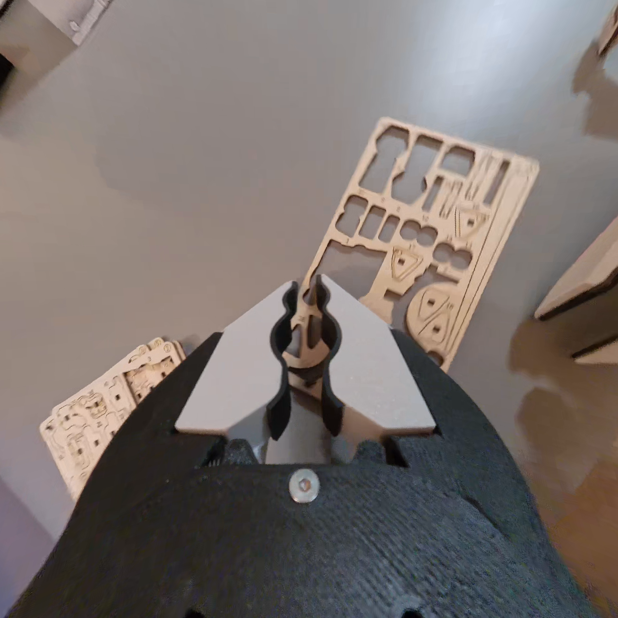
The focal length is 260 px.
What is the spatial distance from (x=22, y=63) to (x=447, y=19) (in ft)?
1.042

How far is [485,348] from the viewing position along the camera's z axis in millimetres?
136

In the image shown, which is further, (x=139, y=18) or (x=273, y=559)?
(x=139, y=18)

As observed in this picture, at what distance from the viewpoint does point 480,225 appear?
14.2 cm

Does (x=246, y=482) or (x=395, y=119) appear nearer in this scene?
(x=246, y=482)

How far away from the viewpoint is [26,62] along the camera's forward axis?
0.207 metres

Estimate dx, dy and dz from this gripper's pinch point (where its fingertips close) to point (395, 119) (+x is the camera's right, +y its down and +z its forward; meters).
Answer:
(0.052, -0.100, 0.003)

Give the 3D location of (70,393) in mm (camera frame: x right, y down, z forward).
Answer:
(-159, 57, 173)

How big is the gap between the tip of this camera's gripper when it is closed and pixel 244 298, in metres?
0.042

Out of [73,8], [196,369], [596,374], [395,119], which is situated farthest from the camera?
[73,8]

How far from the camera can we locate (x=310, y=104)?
0.166 metres

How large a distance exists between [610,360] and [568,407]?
37mm

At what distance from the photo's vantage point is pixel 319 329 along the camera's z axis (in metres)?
0.150

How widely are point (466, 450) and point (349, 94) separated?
0.196 meters

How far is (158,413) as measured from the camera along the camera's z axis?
0.221 feet

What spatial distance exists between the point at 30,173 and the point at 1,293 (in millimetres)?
91

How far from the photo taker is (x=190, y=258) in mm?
168

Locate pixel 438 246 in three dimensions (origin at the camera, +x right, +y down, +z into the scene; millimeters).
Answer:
(72, -35, 145)

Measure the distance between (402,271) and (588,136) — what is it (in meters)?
0.120

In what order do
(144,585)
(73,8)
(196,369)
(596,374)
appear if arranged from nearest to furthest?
(144,585) → (196,369) → (596,374) → (73,8)

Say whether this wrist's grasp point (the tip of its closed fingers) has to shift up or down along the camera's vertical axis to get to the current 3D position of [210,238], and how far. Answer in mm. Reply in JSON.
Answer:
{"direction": "up", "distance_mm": 31}

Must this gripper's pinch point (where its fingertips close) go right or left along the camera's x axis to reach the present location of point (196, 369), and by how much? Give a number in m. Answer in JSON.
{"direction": "left", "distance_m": 0.035}

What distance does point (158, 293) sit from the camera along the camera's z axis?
0.556ft

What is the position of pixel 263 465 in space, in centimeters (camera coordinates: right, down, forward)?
(-0.9, 3.2, 5.3)

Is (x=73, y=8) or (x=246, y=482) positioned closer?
(x=246, y=482)

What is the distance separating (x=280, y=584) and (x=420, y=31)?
0.253 meters

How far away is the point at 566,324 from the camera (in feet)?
0.431
